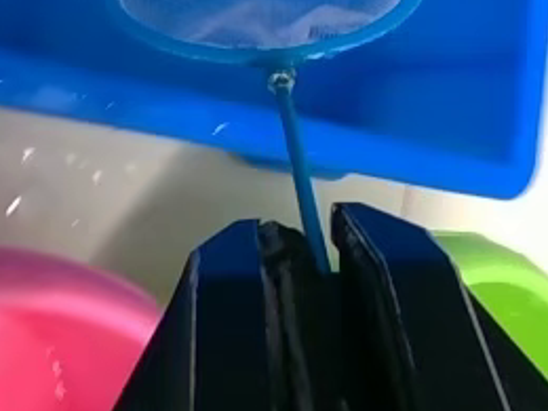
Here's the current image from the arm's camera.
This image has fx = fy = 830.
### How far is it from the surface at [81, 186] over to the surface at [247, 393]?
around 17.4 cm

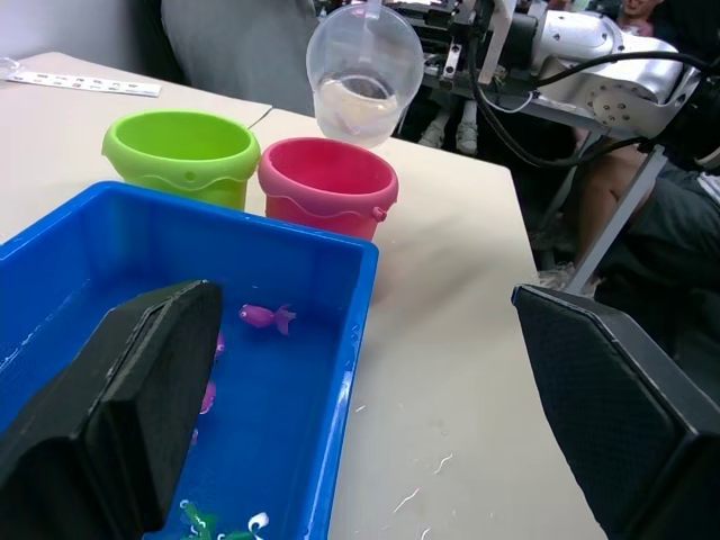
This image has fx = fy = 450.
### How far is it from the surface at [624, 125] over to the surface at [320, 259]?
around 26.2 cm

